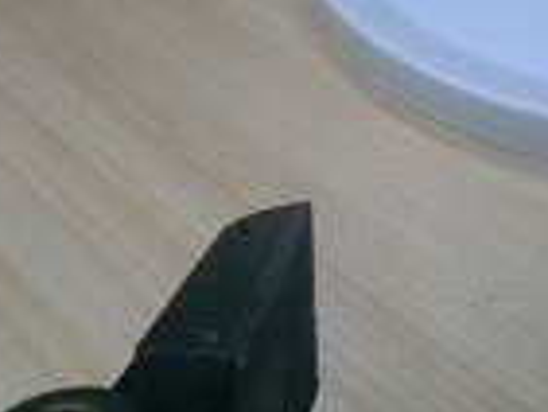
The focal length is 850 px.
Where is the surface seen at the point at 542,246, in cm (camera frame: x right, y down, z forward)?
(5.3, 0.8, 16.0)

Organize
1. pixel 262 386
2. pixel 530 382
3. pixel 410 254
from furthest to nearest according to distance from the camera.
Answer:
pixel 410 254 > pixel 530 382 > pixel 262 386

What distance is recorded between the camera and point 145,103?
214mm

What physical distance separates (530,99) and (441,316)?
5.0cm

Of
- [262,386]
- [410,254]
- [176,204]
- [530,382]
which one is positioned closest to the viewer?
[262,386]

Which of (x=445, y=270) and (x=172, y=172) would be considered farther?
(x=172, y=172)

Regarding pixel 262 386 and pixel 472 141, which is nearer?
pixel 262 386

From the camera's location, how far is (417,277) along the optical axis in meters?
0.163

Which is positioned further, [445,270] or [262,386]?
[445,270]

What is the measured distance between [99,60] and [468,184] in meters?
0.105

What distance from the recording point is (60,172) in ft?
0.672

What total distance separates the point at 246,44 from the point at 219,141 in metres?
0.034

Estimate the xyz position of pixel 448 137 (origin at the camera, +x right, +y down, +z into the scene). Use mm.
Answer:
(39, -15, 184)

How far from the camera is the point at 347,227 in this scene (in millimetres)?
175

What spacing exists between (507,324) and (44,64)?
0.464 ft

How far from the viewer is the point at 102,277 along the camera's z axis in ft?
0.595

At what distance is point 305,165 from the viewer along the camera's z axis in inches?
7.44

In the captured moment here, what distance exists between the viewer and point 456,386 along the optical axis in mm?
146

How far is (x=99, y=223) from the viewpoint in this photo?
0.192m

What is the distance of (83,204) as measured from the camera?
0.645ft

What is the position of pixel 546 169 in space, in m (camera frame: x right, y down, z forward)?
(0.057, -0.008, 0.172)

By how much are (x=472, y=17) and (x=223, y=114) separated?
0.205ft

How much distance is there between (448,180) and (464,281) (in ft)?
0.086
